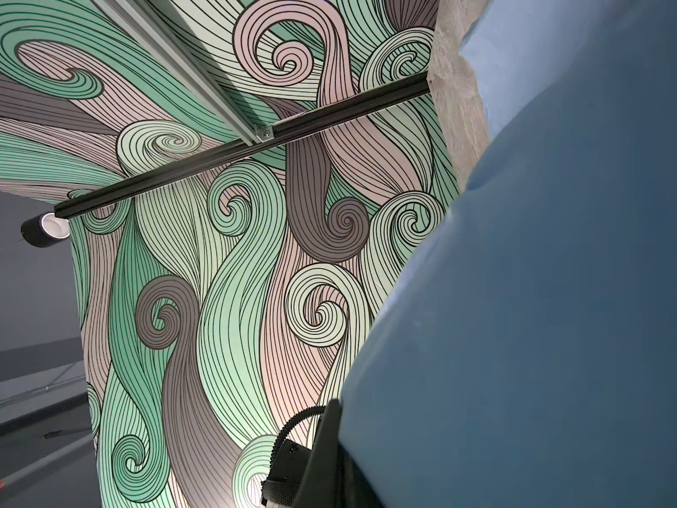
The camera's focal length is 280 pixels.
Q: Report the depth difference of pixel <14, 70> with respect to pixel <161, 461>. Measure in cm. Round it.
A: -28 cm
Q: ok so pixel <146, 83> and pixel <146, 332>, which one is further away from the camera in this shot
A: pixel <146, 332>
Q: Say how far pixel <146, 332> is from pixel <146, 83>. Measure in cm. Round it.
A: 52 cm
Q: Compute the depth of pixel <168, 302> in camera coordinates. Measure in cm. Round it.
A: 69 cm
